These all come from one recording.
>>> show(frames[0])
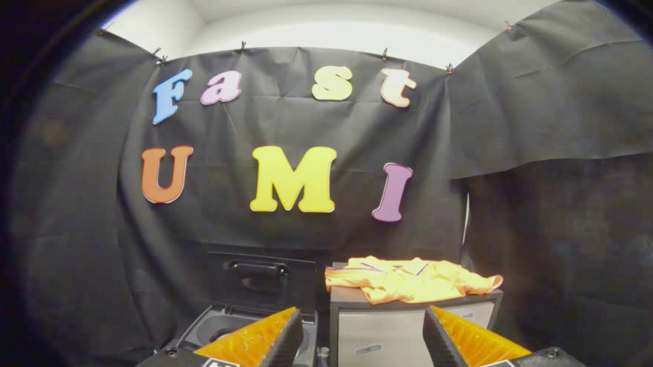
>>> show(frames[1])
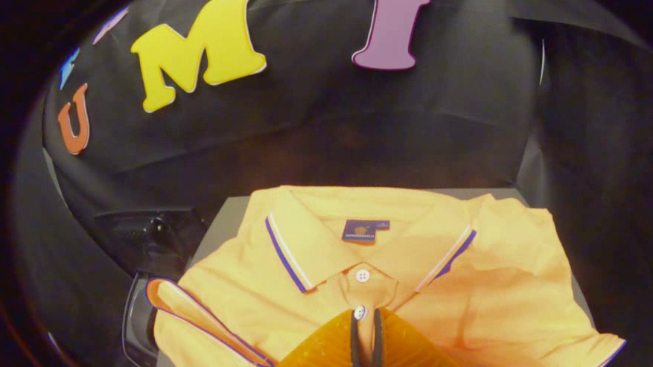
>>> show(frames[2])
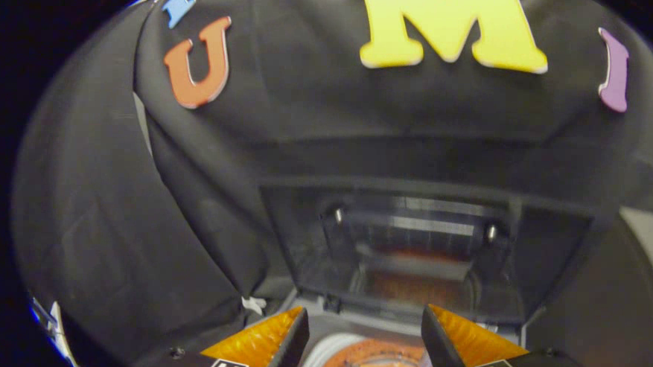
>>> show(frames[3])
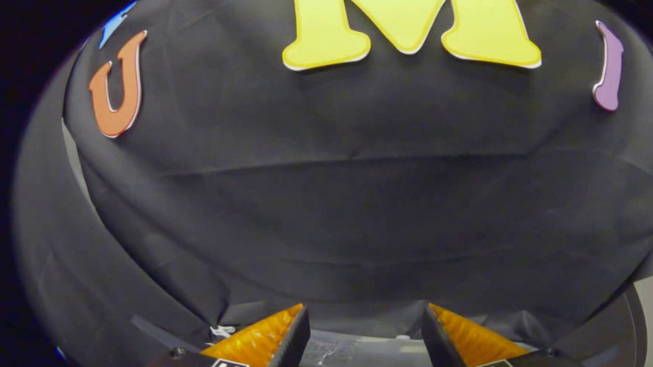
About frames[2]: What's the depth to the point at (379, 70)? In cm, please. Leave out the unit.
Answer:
42.2
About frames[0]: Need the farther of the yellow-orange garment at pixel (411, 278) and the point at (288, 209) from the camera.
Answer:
point at (288, 209)
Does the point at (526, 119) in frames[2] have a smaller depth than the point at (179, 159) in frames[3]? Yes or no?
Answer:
Yes
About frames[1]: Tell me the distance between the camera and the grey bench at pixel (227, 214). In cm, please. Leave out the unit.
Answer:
28.5
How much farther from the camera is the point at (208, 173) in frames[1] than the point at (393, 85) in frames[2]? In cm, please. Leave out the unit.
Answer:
21.0
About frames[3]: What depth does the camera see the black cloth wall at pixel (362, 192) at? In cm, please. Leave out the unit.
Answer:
41.9
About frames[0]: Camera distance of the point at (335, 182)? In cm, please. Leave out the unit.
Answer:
103.9
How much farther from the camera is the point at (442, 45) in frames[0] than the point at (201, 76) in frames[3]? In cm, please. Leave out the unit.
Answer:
75.5
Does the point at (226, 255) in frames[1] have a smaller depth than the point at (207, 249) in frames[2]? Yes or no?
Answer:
Yes
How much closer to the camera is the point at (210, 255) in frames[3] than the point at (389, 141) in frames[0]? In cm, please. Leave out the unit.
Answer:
41.9
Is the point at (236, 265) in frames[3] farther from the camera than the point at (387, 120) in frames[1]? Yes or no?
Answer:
Yes
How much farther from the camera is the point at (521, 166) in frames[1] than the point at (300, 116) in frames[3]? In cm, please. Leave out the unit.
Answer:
9.9
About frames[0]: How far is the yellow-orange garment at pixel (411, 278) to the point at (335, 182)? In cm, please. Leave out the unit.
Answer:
62.2
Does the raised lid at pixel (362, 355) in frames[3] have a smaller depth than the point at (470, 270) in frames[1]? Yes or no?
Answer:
No
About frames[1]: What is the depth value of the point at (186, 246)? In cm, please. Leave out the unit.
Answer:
35.6
